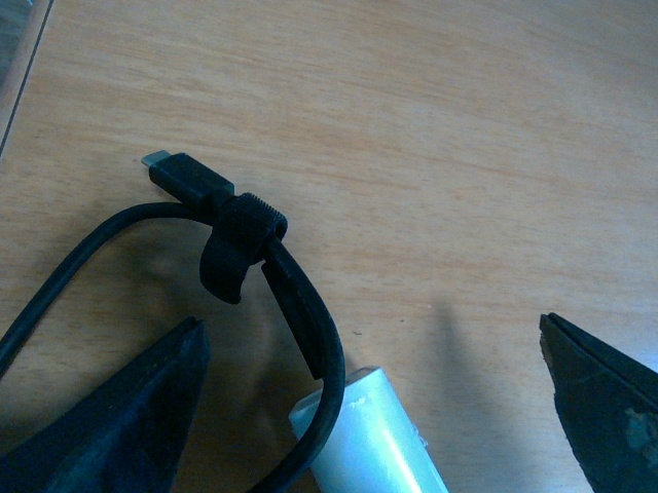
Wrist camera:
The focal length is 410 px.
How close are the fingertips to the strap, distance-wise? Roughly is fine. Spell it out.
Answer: four centimetres
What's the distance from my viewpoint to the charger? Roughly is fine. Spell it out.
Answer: nine centimetres
